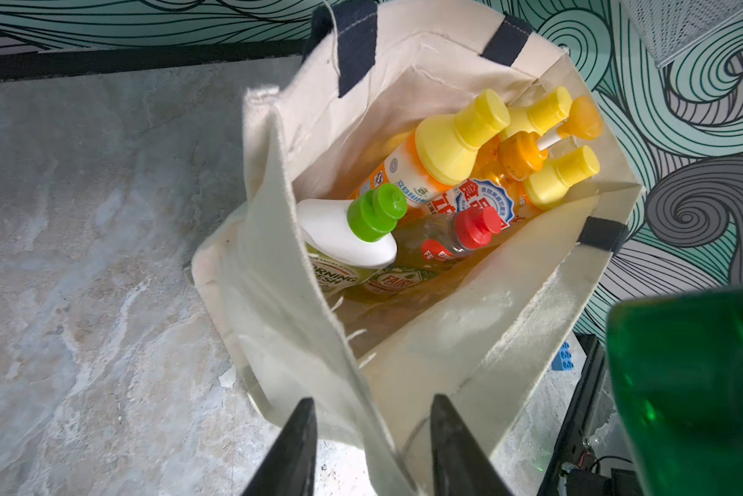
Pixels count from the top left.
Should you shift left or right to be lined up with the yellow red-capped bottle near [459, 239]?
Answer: Right.
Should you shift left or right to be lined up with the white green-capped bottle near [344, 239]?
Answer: Left.
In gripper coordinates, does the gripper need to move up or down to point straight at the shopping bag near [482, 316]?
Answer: Down.
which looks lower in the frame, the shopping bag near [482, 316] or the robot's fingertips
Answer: The robot's fingertips.
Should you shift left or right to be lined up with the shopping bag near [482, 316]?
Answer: Right.
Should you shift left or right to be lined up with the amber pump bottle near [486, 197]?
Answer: Right.
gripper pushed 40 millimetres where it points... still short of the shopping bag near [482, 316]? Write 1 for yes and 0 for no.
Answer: 1
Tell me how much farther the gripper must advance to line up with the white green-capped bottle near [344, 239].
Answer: 13.4 centimetres.
